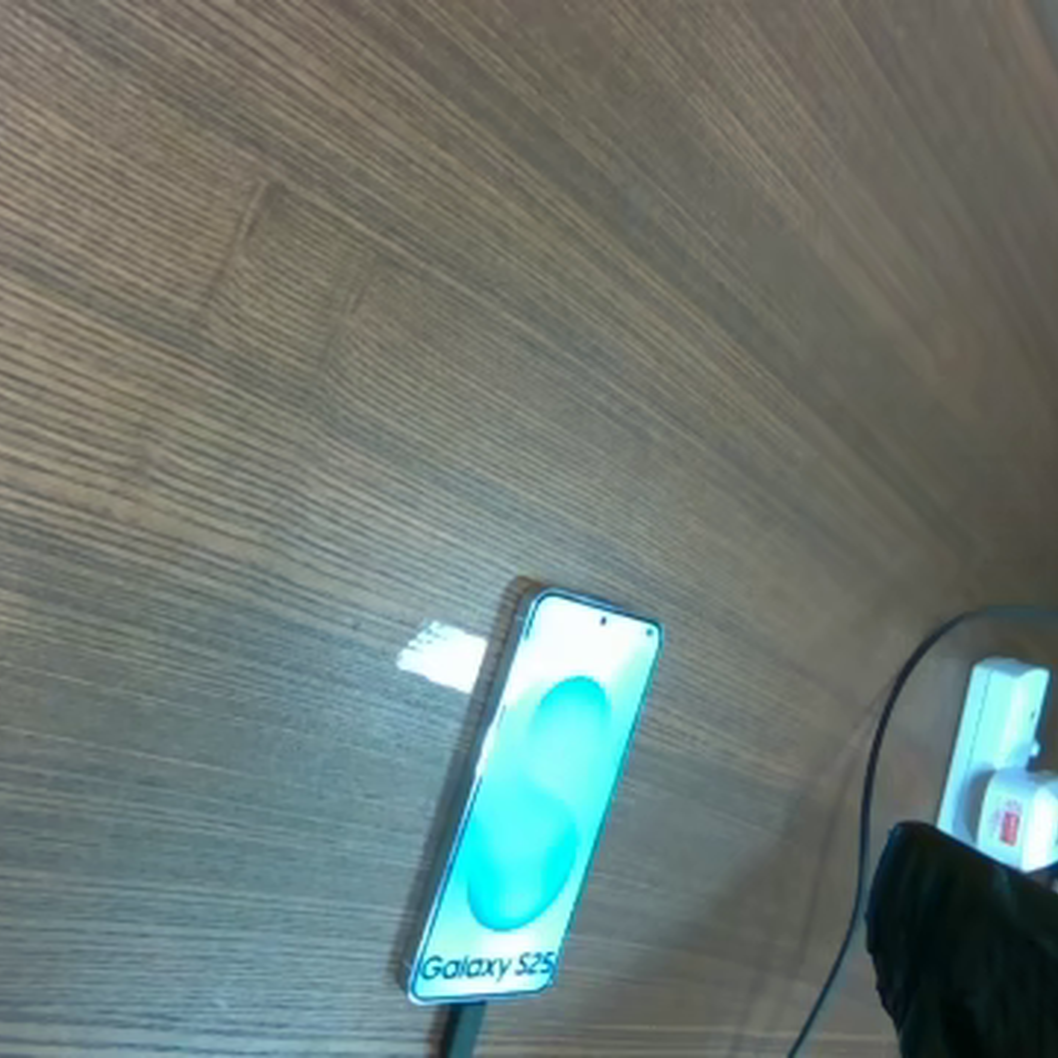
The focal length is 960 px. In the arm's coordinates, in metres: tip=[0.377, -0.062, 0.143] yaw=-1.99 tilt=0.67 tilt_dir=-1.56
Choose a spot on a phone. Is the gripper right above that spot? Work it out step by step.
Phone: at (583, 650)
Spot straight below the gripper: (19, 565)
Gap right in the picture ≈ 0.181 m
Gap up in the picture ≈ -0.052 m
Picture right, in the arm's axes = (cos(yaw), sin(yaw)) = (cos(-1.99), sin(-1.99)) = (-0.407, -0.913)
Picture up, in the arm's axes = (-sin(yaw), cos(yaw)) = (0.913, -0.407)
Move = gap right × picture right + gap up × picture up = 0.181 × (-0.407, -0.913) + (-0.052) × (0.913, -0.407) = (-0.121, -0.144) m
Target = tip + move = (0.377, -0.062) + (-0.121, -0.144) = (0.256, -0.206) m
Length of the move = √((-0.121)² + (-0.144)²) = 0.188 m
Lined up (within 0.02 m)? 0.188 ≥ 0.02, so no
